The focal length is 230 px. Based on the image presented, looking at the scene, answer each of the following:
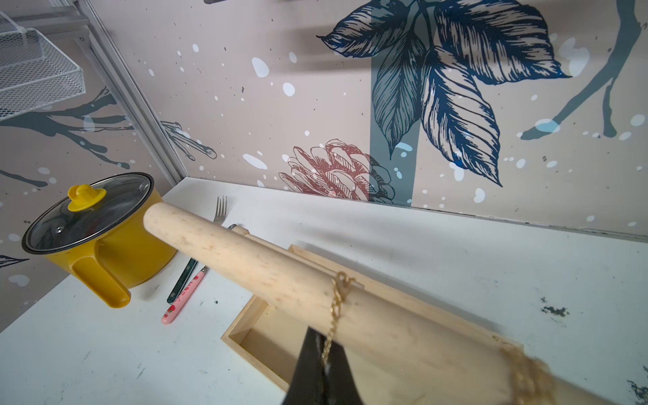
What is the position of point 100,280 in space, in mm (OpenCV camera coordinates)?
(-302, 102, 309)

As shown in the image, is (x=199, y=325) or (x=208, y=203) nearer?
(x=199, y=325)

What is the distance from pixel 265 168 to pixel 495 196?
1.569 ft

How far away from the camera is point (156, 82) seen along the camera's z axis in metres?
0.51

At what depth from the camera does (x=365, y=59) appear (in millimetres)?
353

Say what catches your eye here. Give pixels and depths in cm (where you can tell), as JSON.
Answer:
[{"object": "dowel bar", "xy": [245, 260], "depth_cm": 10.3}, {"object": "yellow pot", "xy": [105, 238], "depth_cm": 31.9}, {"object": "gold chain", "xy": [336, 308]}]

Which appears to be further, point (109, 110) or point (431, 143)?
point (109, 110)

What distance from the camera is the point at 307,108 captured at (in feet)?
1.42

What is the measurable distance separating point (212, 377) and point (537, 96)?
54.8cm

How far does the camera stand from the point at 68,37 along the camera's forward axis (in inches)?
16.10

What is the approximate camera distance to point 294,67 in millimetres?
395

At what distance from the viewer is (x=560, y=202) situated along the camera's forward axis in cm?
37.6

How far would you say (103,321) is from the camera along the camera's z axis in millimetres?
352

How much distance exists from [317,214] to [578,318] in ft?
1.27

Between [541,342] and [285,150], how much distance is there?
48.9 centimetres

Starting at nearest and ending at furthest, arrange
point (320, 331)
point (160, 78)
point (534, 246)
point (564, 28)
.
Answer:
1. point (320, 331)
2. point (564, 28)
3. point (534, 246)
4. point (160, 78)

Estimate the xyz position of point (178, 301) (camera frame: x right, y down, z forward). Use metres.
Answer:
(-0.220, 0.145, 0.349)

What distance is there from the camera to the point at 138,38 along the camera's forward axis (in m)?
0.45
